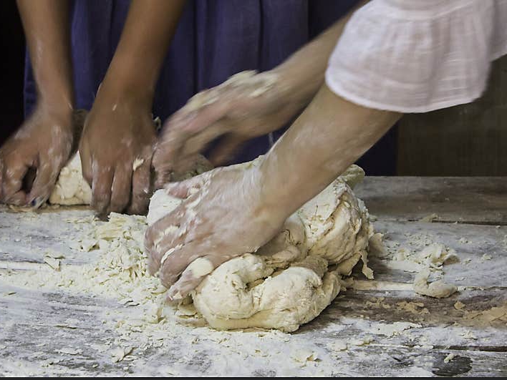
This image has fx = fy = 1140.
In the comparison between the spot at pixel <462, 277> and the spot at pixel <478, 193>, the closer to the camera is the spot at pixel <462, 277>.
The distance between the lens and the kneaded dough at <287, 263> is 1.32 m.
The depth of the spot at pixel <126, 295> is 1.34 m.
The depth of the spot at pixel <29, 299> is 1.33 m.
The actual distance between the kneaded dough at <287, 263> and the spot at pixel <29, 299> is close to 0.30 m.
